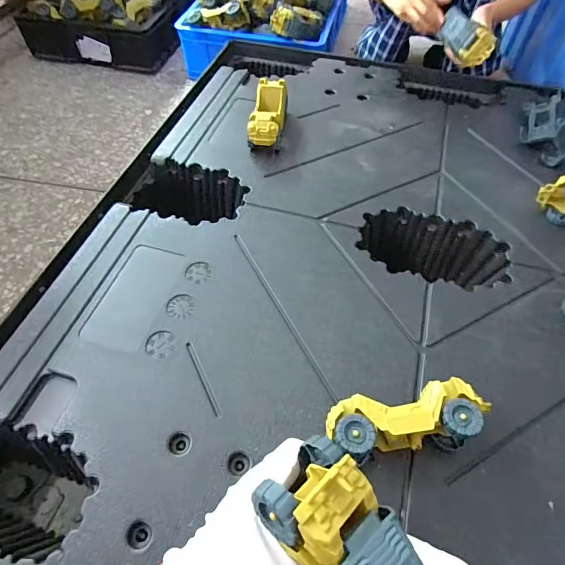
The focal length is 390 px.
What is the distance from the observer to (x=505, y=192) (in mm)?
668

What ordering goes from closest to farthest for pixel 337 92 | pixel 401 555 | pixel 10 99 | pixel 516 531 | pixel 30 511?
pixel 401 555 → pixel 516 531 → pixel 30 511 → pixel 337 92 → pixel 10 99

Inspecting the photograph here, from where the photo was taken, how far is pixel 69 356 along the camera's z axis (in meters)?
0.49

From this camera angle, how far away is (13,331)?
510 mm

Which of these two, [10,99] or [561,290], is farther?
[10,99]

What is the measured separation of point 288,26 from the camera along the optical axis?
35.93 inches

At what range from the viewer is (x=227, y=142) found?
2.389 ft

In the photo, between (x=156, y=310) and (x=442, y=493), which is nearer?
(x=442, y=493)

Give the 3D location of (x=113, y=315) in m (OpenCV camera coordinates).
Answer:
(-0.228, 0.045, 0.523)

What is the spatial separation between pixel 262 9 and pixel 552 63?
69.6cm

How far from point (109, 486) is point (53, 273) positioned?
310 mm

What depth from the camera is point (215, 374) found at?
0.48 meters

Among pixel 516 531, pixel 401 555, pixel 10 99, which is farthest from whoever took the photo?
pixel 10 99

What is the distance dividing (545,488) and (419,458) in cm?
12.8

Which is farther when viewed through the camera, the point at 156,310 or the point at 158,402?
the point at 156,310

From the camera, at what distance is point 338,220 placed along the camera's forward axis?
2.025 feet

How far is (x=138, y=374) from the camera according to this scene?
477 millimetres

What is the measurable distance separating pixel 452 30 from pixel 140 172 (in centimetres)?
61.1

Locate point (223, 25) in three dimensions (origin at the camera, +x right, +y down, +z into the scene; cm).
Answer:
(-15.0, -64.9, 98.3)

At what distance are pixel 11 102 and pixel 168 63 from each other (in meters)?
0.44

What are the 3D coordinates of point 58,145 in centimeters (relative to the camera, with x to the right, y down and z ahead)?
(-54.1, -33.1, 93.9)

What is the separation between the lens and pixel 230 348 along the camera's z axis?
49.8cm

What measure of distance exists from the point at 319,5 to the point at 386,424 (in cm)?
102.2
